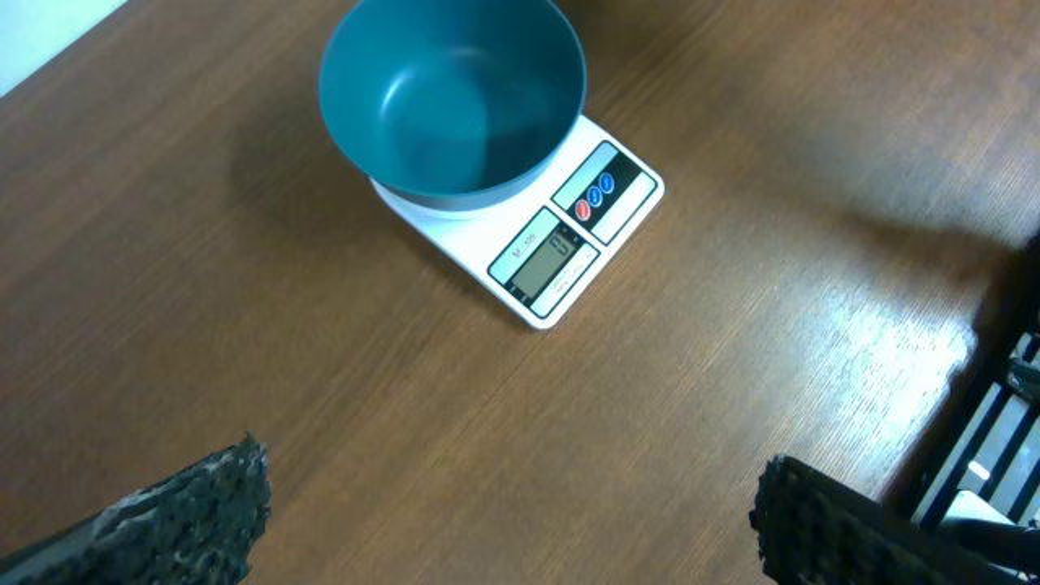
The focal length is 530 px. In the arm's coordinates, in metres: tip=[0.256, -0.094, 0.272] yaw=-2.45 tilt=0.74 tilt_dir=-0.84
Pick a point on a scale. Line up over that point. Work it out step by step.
Scale: at (537, 242)
Spot straight below the gripper: (531, 458)
Offset right in the picture: about 0.004 m
Offset up in the picture: about 0.152 m
Picture right, in the arm's axes = (cos(yaw), sin(yaw)) = (cos(-2.45), sin(-2.45)) = (-0.770, -0.638)
Picture up, in the arm's axes = (-sin(yaw), cos(yaw)) = (0.638, -0.770)
Move = offset right * picture right + offset up * picture up = 0.004 * (-0.770, -0.638) + 0.152 * (0.638, -0.770) = (0.094, -0.120) m
New position = tip + move = (0.256, -0.094) + (0.094, -0.120) = (0.350, -0.214) m
Distance to move = sqrt(0.094^2 + (-0.120)^2) = 0.152 m
Lined up to begin with (within 0.02 m)? 0.152 >= 0.02, so no
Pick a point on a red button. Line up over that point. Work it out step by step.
Red button: at (582, 210)
Spot straight below the gripper: (531, 458)
Offset right in the picture: about 0.038 m
Offset up in the picture: about 0.179 m
Picture right, in the arm's axes = (cos(yaw), sin(yaw)) = (cos(-2.45), sin(-2.45)) = (-0.770, -0.638)
Picture up, in the arm's axes = (-sin(yaw), cos(yaw)) = (0.638, -0.770)
Move = offset right * picture right + offset up * picture up = 0.038 * (-0.770, -0.638) + 0.179 * (0.638, -0.770) = (0.085, -0.162) m
New position = tip + move = (0.256, -0.094) + (0.085, -0.162) = (0.341, -0.256) m
Distance to move = sqrt(0.085^2 + (-0.162)^2) = 0.183 m
Lined up to begin with (within 0.02 m)? 0.183 >= 0.02, so no
